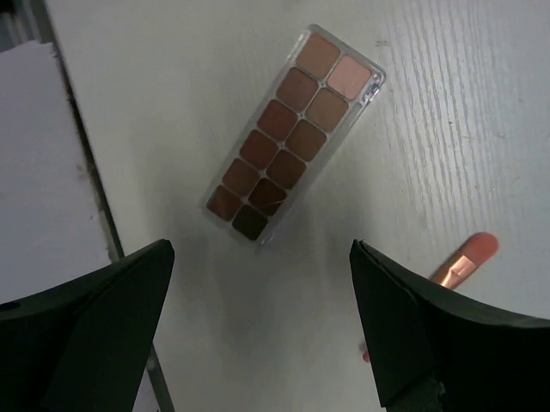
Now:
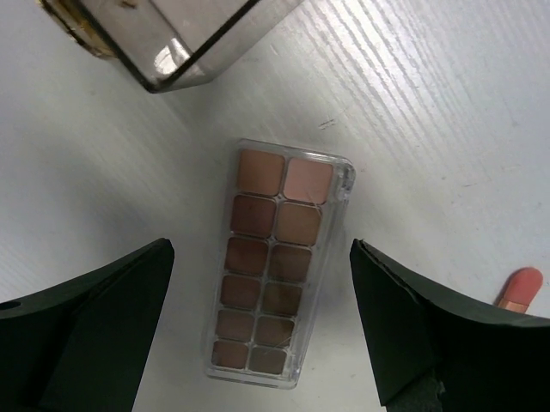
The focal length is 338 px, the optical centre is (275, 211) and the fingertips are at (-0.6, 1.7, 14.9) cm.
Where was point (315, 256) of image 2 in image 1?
[328, 143]
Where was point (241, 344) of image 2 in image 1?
[237, 197]
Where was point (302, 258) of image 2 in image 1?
[317, 139]
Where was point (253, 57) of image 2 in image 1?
out of view
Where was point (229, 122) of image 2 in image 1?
[312, 10]
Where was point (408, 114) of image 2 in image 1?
[443, 59]
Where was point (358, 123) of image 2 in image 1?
[403, 51]
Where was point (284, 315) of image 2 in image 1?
[281, 184]
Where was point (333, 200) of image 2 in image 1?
[359, 100]
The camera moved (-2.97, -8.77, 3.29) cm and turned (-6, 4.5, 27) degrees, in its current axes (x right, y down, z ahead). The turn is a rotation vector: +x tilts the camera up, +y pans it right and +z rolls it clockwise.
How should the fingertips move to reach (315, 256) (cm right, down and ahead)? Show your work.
Match in image 1: (328, 143)
Lens distortion: small
With the camera's turn undone = (328, 143) rotated by (6, -4.5, -27) degrees = (257, 96)
Shift in y = 96 - 256 = -160 px
Pixels from centre = 96 - 211 = -115 px
Depth = (focal length * move down - pixels from centre * move ahead) / shift = (338 * (-8.77) - (-115) * 3.29) / (-160) = (-2964.26 - (-378.35)) / (-160) = -2585.91 / (-160) = 16.2 cm
Right of the camera = (x - centre x) * depth / focal length = (315 - 275) * 16.2 / 338 = 1.9 cm
Down from the camera = (y - centre y) * depth / focal length = (256 - 211) * 16.2 / 338 = 2.2 cm
Offset = (right, down, depth) - fingertips = (1.9, 2.2, 16.2) - (-0.6, 1.7, 14.9) = (2.5, 0.5, 1.3) cm
If I closed now, would that point be between the fingertips? maybe
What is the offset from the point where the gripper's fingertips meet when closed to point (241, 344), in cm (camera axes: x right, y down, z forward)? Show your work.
Match in image 1: (237, 197)
Lens distortion: small
With the camera's turn undone = (237, 197) rotated by (6, -4.5, -27) degrees = (200, 188)
Shift in y = 188 - 344 = -156 px
Pixels from centre = 188 - 211 = -23 px
Depth = (focal length * move down - pixels from centre * move ahead) / shift = (338 * (-8.77) - (-23) * 3.29) / (-156) = (-2964.26 - (-75.67)) / (-156) = -2888.59 / (-156) = 18.5 cm
Right of the camera = (x - centre x) * depth / focal length = (241 - 275) * 18.5 / 338 = -1.9 cm
Down from the camera = (y - centre y) * depth / focal length = (344 - 211) * 18.5 / 338 = 7.3 cm
Offset = (right, down, depth) - fingertips = (-1.9, 7.3, 18.5) - (-0.6, 1.7, 14.9) = (-1.3, 5.6, 3.6) cm
If I closed now, would that point be between the fingertips? no
